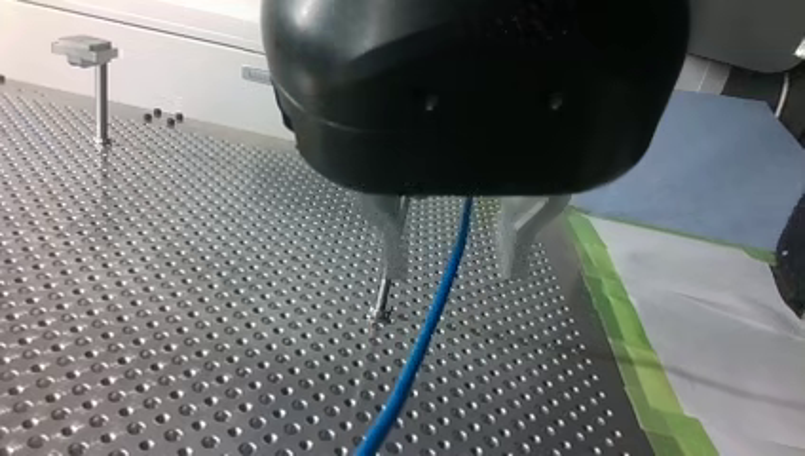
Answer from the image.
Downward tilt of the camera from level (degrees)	23
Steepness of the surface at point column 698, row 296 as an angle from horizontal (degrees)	2
